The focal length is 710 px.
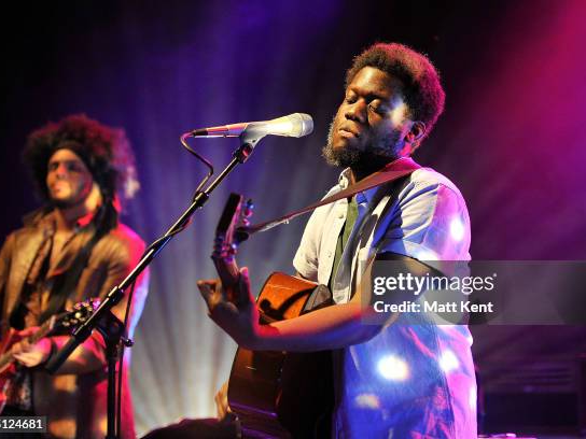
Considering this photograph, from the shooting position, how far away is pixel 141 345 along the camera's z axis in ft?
19.9

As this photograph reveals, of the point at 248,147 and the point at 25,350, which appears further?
the point at 25,350

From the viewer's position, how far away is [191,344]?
236 inches

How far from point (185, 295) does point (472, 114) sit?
2.81 meters

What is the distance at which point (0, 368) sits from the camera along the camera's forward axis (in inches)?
176

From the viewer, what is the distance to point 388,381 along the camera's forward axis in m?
2.46

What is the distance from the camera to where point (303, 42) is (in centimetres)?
594

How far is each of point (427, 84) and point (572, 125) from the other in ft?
9.23

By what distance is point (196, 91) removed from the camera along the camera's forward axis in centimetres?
612

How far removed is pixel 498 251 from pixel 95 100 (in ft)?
12.0

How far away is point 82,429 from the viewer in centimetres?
434

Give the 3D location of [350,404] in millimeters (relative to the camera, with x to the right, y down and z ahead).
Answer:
(200, 642, 2453)

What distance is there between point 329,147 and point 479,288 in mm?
1789

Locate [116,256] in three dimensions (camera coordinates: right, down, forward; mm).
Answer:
(-1183, 250, 4757)

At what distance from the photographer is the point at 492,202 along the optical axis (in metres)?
5.52

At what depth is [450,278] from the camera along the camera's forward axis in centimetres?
241

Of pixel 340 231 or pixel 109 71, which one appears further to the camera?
pixel 109 71

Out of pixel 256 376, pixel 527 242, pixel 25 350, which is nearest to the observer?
pixel 256 376

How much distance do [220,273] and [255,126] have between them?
969 mm

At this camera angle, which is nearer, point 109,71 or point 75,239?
point 75,239

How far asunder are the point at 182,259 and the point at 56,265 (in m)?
1.38

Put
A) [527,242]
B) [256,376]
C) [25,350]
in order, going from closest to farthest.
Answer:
[256,376], [25,350], [527,242]

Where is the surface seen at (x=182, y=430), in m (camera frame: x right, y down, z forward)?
(-0.67, 1.28, 4.29)
